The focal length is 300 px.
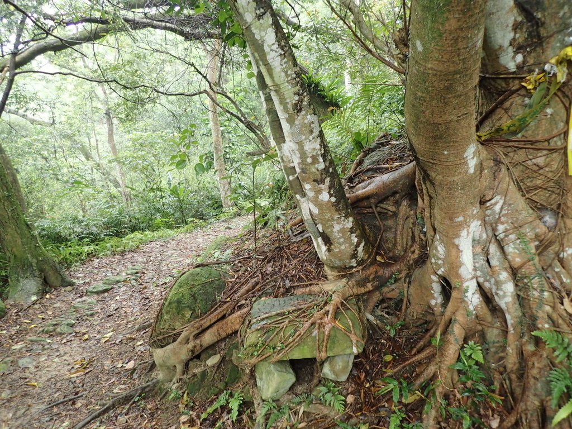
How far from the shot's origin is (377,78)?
4348mm

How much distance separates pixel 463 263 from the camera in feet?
7.97

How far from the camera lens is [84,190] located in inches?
529

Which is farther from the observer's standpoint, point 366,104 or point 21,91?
point 21,91

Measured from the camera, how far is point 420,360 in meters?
2.69

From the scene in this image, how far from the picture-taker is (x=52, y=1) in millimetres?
5656

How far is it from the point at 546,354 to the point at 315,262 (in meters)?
2.14

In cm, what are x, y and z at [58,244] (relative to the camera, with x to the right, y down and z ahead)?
(-694, 91, 928)

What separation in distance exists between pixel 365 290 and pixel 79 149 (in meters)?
19.3

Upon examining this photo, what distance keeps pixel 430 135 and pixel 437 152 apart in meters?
0.14

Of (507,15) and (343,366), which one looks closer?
(507,15)

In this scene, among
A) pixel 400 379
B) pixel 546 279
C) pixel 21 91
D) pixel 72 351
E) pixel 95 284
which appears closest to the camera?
pixel 546 279

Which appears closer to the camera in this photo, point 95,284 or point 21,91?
point 95,284

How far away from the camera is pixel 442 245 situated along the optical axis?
2.49 meters

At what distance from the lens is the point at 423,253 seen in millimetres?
3061

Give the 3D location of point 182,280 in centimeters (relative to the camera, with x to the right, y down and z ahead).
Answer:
(-144, 91, 421)

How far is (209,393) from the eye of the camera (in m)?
3.42

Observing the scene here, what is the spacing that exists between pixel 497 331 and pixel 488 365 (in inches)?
11.0

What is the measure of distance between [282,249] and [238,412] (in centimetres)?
190

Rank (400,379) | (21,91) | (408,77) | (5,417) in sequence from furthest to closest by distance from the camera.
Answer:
(21,91) > (5,417) > (400,379) > (408,77)

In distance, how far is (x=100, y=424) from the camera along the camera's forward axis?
3545 mm

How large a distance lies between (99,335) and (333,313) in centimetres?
447

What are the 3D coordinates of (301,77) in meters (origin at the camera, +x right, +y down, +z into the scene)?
(0.13, -1.12, 2.49)
